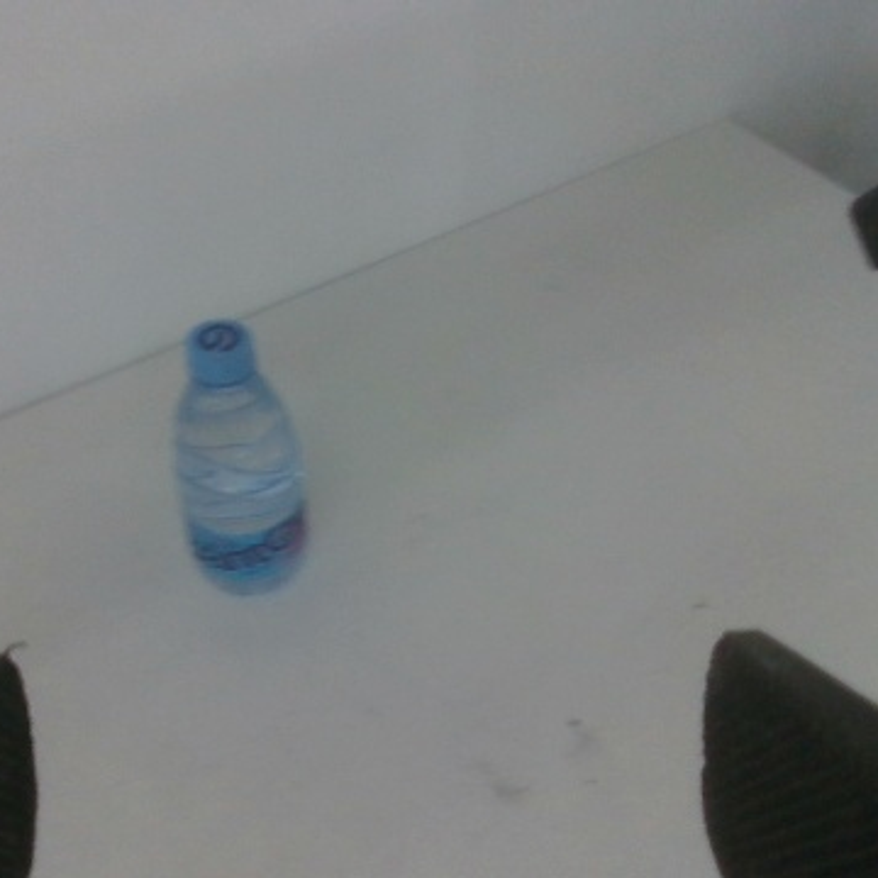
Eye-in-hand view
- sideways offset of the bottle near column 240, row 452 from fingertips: left: 0.047 m
